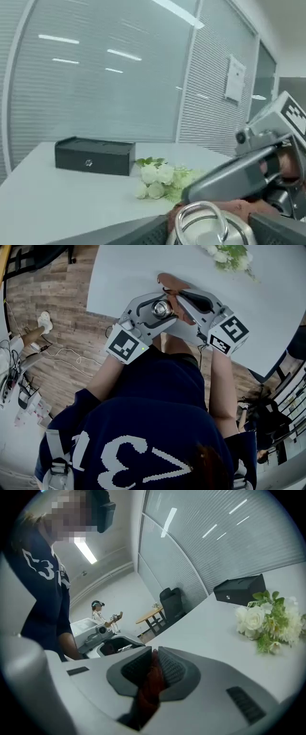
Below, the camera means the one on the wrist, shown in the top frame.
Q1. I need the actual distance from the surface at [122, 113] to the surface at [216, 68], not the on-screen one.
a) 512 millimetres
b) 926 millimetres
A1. b)

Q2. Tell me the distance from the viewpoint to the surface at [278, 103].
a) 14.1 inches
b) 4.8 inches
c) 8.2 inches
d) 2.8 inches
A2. b)

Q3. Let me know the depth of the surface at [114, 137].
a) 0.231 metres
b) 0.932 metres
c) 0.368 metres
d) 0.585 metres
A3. b)

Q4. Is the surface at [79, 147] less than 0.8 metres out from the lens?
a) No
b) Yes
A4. b)

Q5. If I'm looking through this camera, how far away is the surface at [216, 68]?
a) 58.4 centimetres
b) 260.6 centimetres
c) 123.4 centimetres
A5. c)

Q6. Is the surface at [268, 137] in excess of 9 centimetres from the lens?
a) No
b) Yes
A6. b)

